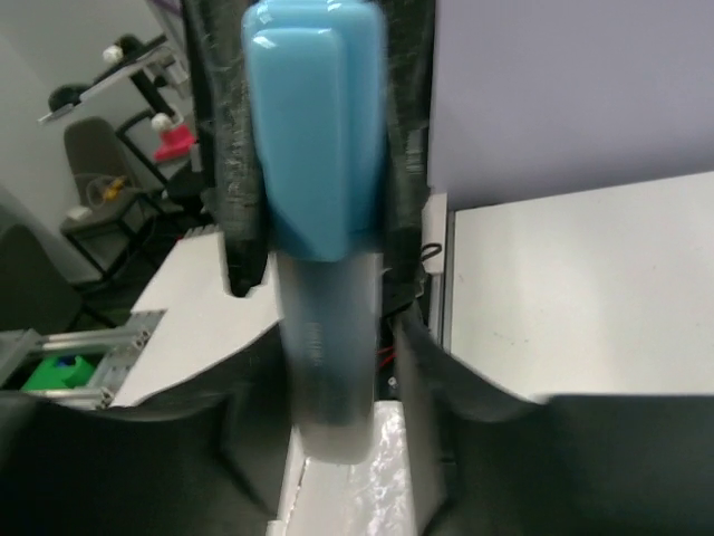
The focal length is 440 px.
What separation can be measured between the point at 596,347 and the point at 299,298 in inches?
18.73

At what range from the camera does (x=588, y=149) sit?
67.1cm

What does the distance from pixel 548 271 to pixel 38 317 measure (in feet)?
5.673

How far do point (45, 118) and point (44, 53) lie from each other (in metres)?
1.971

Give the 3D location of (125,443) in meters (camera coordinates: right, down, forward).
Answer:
(-0.026, 0.019, 0.046)

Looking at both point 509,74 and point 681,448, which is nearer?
point 681,448

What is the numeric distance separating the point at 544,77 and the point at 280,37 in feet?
2.120

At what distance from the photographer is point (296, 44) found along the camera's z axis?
6.9cm

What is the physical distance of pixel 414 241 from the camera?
0.080 metres

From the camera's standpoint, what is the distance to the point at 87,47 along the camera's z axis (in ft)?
7.020

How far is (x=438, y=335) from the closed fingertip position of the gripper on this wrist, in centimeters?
42.8

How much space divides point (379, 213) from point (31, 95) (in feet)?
9.773

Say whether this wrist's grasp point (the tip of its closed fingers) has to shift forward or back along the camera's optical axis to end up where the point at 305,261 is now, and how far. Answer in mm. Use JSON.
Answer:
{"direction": "back", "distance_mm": 59}

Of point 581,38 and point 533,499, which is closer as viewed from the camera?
point 533,499

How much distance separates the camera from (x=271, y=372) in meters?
0.099

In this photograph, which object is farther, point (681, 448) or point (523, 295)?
point (523, 295)

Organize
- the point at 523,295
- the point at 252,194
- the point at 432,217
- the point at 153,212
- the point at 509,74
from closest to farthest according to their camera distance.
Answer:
the point at 252,194, the point at 523,295, the point at 509,74, the point at 432,217, the point at 153,212

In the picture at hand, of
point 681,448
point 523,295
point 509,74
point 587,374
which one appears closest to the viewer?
point 681,448

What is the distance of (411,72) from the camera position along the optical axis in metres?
0.095

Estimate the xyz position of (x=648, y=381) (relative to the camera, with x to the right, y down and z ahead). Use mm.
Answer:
(284, 117, 437)

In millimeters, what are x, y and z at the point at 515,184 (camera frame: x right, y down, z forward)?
(251, -134, 734)

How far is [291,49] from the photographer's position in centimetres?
6.9

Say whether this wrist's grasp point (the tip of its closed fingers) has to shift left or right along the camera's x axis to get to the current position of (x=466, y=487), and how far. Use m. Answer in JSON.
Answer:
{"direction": "right", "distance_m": 0.019}

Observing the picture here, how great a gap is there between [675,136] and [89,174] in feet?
9.263

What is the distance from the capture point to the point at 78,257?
99.65 inches

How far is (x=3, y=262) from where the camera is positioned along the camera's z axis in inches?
56.73

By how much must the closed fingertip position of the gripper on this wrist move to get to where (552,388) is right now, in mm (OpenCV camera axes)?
(204, 112, 315)
